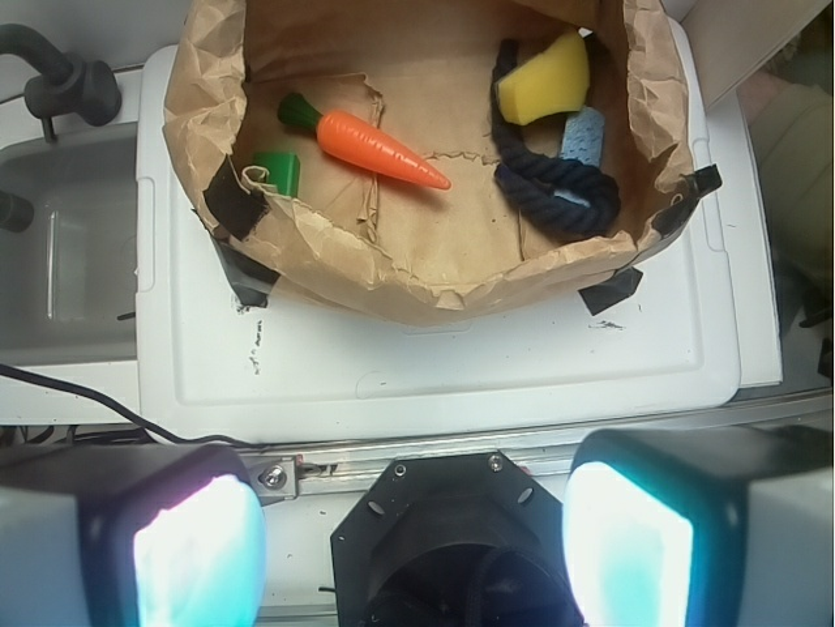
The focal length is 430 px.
- The carrot less wide than 6.2 cm? Return a boolean.
- True
- Out of the carrot and the crumpled brown paper bag, which one is the farther away? Tell me briefly.
- That would be the carrot.
- Tell me how far it is between the sink basin at (67, 261) and the white tabletop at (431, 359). Round it. Tell me briefly.
- ~30 cm
- Tell me the distance from the viewpoint to the sink basin. Round it. Tell me briefly.
- Close to 33 cm.
